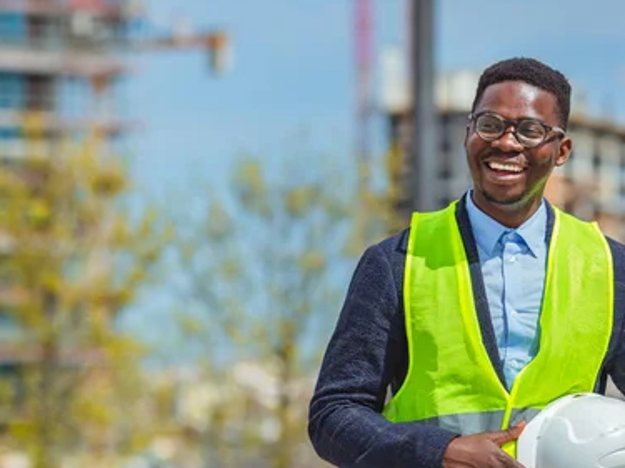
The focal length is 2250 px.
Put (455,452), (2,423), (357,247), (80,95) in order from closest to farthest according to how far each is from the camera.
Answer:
(455,452)
(357,247)
(2,423)
(80,95)

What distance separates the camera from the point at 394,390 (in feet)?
12.1

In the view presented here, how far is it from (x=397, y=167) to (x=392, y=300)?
1300 inches

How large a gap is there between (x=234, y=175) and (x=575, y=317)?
38.1m

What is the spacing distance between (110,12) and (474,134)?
76435 mm

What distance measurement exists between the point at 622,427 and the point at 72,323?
39.9 metres

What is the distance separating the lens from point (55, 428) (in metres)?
42.6

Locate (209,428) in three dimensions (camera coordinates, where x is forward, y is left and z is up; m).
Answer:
(42.59, 1.95, -3.69)

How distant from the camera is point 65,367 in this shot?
43.6m

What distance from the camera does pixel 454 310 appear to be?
3.55 metres

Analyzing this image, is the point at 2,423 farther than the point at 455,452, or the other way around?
the point at 2,423

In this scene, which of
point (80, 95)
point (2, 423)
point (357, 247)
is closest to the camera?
point (357, 247)

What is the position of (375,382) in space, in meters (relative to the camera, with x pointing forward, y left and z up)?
(3.58, -0.10, -0.23)

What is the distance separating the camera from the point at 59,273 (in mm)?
42461

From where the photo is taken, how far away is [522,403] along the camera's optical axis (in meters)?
3.53

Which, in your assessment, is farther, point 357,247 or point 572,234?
point 357,247

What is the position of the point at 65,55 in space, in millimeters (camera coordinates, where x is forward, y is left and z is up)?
(76878, 8434, 6101)

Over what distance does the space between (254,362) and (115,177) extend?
4.89 meters

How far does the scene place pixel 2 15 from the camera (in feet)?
254

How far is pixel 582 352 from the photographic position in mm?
3575

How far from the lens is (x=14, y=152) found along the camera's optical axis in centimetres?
7365

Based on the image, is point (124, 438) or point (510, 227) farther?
point (124, 438)

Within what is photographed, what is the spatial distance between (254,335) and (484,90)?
36.3 m
